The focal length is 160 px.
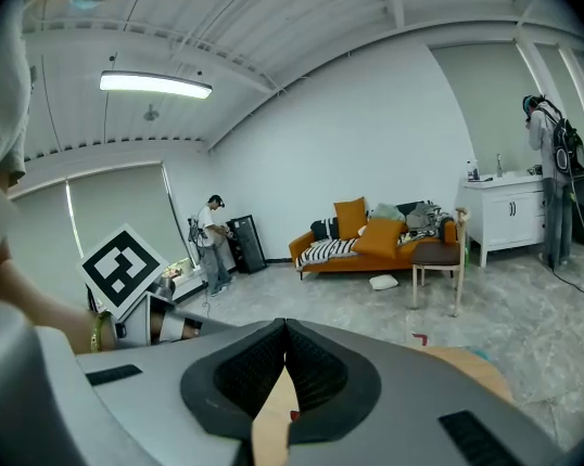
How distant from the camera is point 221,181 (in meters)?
3.19

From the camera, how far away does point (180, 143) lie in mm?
2601

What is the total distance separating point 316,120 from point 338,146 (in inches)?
19.16

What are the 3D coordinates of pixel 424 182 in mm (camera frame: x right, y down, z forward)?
(1503, -583, 1532)

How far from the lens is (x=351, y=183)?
6.527ft

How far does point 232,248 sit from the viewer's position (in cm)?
300.9

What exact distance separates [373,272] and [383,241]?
55.0cm

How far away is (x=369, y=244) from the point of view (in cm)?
142.1

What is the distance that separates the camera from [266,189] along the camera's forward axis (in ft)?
8.80

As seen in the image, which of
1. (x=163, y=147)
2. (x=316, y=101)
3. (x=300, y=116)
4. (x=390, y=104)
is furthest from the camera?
(x=163, y=147)

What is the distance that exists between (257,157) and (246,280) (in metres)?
2.09

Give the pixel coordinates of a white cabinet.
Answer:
[505,216]

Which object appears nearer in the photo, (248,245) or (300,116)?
(300,116)

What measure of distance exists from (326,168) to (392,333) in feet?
6.45

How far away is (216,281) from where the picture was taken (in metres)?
2.36

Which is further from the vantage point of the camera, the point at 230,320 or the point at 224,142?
the point at 224,142

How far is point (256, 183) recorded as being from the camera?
9.040 feet

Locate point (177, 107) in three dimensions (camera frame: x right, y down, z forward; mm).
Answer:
(-1647, -1863, 1752)
